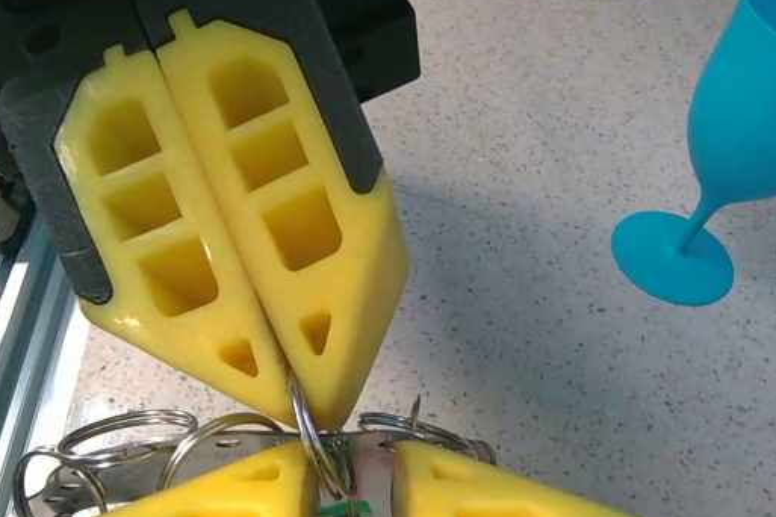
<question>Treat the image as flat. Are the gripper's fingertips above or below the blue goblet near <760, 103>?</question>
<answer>In the image, the gripper's fingertips are below the blue goblet near <760, 103>.</answer>
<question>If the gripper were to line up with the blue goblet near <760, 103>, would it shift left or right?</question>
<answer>For the blue goblet near <760, 103>, it's right.</answer>
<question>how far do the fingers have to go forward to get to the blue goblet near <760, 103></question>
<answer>19 cm from the fingertips.</answer>
